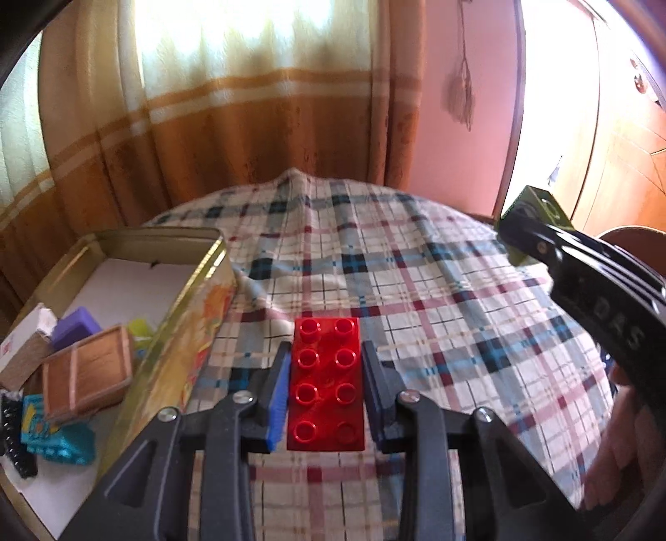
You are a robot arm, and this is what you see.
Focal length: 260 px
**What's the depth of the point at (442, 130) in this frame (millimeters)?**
Its depth is about 598 millimeters.

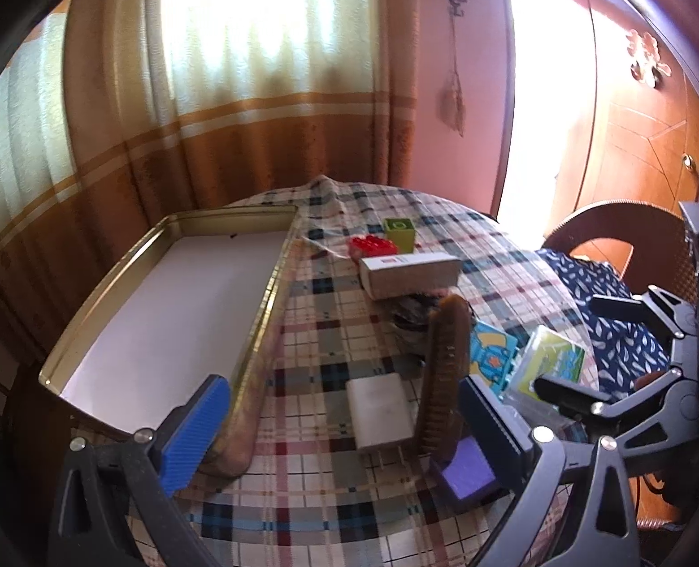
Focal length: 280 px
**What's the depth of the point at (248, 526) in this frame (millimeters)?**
Its depth is about 101 millimeters.

